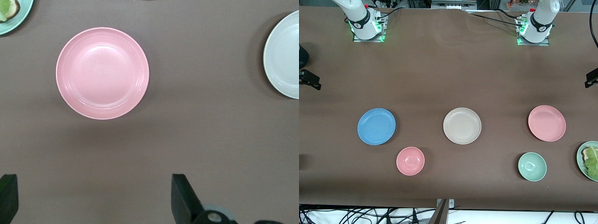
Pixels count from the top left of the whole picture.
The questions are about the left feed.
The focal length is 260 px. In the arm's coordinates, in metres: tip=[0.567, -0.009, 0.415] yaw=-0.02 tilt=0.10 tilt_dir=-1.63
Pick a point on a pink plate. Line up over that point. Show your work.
Pink plate: pixel (101, 74)
Spot straight below the gripper: (107, 75)
Error right in the picture ≈ -0.013 m
Error up in the picture ≈ 0.003 m
Picture right, in the arm's axes = (cos(yaw), sin(yaw)) = (cos(-0.02), sin(-0.02)) = (1.000, -0.020)
Picture up, in the arm's axes = (-sin(yaw), cos(yaw)) = (0.020, 1.000)
Move = error right × picture right + error up × picture up = -0.013 × (1.000, -0.020) + 0.003 × (0.020, 1.000) = (-0.013, 0.003) m
Goal = tip + move = (0.567, -0.009) + (-0.013, 0.003) = (0.554, -0.006) m
Distance to move = √((-0.013)² + 0.003²) = 0.013 m
Lined up before moving (within 0.02 m)? 0.013 < 0.02, so yes
